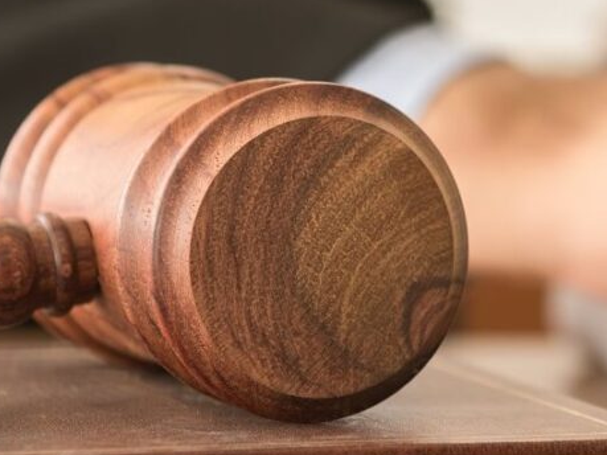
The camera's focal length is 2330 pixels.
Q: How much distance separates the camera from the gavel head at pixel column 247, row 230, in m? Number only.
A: 0.365
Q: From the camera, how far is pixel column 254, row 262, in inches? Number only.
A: 14.4
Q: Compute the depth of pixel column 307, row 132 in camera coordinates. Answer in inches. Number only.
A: 14.5
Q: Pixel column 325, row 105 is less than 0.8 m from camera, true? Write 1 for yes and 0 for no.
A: 1
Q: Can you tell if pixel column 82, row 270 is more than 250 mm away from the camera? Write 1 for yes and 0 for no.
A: 1
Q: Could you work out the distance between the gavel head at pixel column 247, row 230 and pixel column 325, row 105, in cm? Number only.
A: 2.3
